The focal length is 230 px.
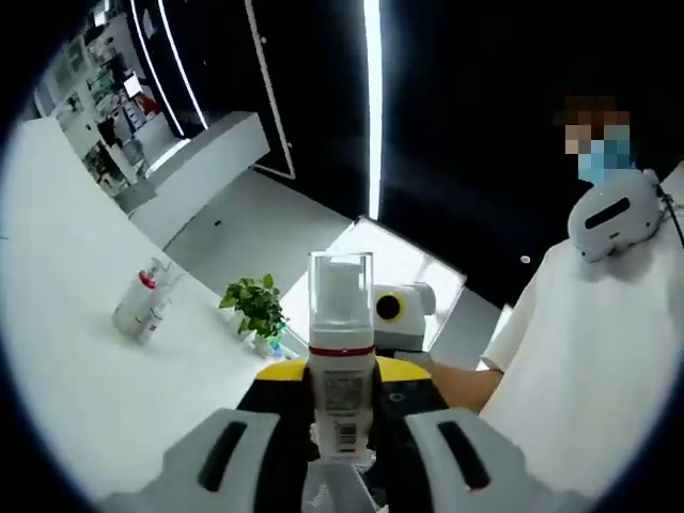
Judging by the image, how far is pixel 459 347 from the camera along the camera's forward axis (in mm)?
2250

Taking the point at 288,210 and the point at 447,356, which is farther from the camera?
the point at 288,210

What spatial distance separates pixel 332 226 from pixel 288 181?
1.313 meters

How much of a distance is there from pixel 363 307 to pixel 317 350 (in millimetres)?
28

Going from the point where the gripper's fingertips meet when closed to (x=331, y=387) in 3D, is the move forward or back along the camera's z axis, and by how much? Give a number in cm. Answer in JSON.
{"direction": "back", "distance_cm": 3.1}

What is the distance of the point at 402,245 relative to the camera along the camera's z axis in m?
2.998

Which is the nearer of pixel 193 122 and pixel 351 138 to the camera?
pixel 351 138

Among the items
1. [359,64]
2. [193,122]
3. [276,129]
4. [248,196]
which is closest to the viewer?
[359,64]

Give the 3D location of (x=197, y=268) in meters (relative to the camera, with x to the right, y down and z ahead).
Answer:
(-2.161, 0.179, 2.768)

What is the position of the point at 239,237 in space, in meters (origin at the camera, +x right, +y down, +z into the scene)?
(-1.555, -0.276, 3.057)

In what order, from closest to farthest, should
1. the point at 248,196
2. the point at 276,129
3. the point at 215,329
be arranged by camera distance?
the point at 215,329
the point at 276,129
the point at 248,196

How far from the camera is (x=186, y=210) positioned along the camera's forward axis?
2.405 metres

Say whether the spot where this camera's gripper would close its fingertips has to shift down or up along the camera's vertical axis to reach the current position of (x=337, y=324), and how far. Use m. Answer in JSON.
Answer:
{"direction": "up", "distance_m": 0.021}

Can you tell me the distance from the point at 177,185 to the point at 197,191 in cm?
32.4

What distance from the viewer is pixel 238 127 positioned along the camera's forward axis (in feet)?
8.014

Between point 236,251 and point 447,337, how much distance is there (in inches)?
117.14

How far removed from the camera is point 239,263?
111.94 inches

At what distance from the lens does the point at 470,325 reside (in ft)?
7.815

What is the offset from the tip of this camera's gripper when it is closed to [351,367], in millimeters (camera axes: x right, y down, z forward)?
(5, -1, -32)

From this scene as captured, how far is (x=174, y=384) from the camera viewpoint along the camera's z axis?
0.288 meters

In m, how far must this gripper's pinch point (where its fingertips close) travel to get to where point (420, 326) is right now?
0.102

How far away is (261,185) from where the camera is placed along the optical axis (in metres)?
3.644

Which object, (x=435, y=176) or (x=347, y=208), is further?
(x=347, y=208)

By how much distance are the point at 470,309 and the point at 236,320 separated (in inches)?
103.05

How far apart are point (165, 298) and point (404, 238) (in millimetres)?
2976

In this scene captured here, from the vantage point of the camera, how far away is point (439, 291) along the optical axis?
265.2 cm

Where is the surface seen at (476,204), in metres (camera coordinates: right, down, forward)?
(1.386, -0.550, 2.061)
